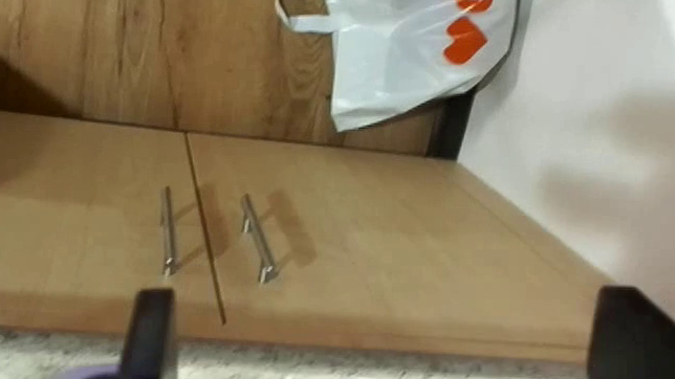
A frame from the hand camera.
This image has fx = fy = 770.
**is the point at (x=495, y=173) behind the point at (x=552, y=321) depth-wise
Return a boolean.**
true

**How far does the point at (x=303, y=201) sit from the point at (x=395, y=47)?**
roughly 351 mm

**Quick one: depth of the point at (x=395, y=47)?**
roughly 1235 mm

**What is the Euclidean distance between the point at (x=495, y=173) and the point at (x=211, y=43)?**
roughly 506 mm

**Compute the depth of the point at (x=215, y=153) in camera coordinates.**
roughly 1161 mm

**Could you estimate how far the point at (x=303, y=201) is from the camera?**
roughly 1011 mm

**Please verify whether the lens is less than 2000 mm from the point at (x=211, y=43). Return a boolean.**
true

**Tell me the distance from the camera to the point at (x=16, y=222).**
roughly 755 mm

